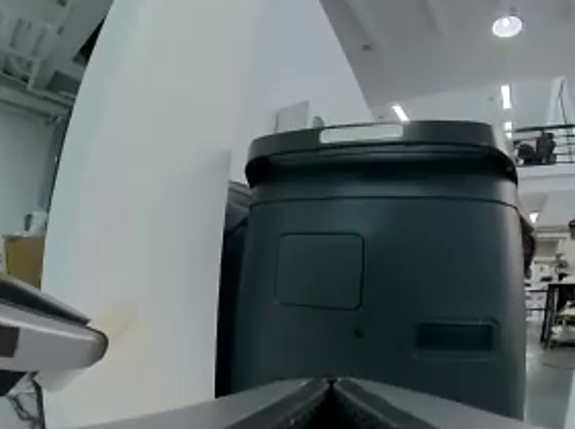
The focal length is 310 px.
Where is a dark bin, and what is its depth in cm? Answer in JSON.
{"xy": [381, 252], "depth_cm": 48.7}
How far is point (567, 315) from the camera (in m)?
2.97
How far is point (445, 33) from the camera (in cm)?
492.0
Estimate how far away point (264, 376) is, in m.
0.52
